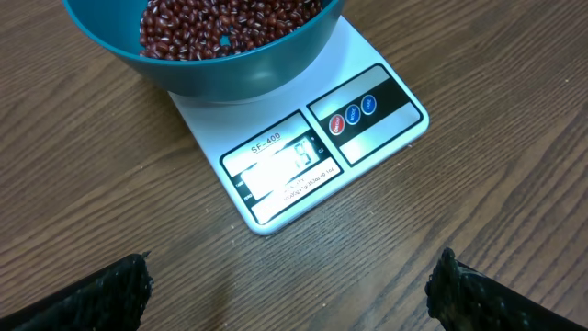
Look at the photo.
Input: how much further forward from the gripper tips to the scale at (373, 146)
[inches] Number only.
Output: 4.9
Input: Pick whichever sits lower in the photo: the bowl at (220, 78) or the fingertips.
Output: the fingertips
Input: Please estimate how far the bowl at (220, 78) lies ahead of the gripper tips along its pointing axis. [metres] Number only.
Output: 0.083
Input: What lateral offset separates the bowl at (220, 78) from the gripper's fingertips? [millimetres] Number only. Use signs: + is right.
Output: -36
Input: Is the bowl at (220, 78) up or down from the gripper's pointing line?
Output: up
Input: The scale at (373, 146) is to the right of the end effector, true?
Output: yes
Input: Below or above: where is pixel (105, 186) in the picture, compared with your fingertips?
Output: above
